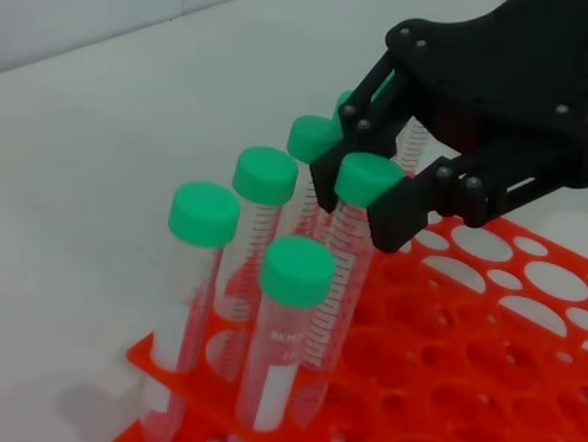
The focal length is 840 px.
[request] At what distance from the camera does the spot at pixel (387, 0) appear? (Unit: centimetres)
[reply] Close to 81.6 centimetres.
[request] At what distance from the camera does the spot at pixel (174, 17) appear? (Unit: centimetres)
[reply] Close to 65.9 centimetres.
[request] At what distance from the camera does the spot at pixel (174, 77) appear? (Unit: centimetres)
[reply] Close to 57.6 centimetres.
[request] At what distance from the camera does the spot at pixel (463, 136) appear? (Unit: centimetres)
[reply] Close to 29.2 centimetres.
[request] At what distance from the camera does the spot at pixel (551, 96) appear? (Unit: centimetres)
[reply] Close to 27.6 centimetres.
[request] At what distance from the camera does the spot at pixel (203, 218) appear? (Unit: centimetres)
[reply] Close to 24.5 centimetres.
